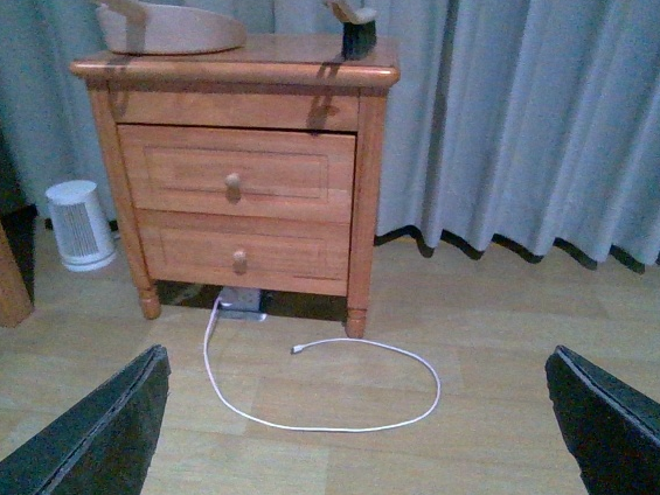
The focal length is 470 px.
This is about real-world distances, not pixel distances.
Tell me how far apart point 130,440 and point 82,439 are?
14mm

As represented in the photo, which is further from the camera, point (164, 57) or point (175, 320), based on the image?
point (175, 320)

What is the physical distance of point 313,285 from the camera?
0.82 metres

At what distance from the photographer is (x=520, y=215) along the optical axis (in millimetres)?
1012

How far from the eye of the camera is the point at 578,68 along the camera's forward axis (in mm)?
874

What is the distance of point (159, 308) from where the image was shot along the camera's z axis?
36.84 inches

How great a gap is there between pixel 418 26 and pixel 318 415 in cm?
70.8

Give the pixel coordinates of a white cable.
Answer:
(330, 430)

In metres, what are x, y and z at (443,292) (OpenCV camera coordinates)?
(0.256, 0.102, 1.060)

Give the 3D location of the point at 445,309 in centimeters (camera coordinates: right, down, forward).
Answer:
(24.9, 13.5, 100.7)

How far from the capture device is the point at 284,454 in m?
0.68

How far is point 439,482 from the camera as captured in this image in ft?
2.17

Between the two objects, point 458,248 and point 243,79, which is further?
point 458,248

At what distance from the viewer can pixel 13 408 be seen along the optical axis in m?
0.75

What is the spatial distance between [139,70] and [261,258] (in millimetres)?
345

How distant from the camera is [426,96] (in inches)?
36.34

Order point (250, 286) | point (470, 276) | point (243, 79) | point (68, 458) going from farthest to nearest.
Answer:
1. point (470, 276)
2. point (250, 286)
3. point (243, 79)
4. point (68, 458)

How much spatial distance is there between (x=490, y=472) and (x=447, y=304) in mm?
407
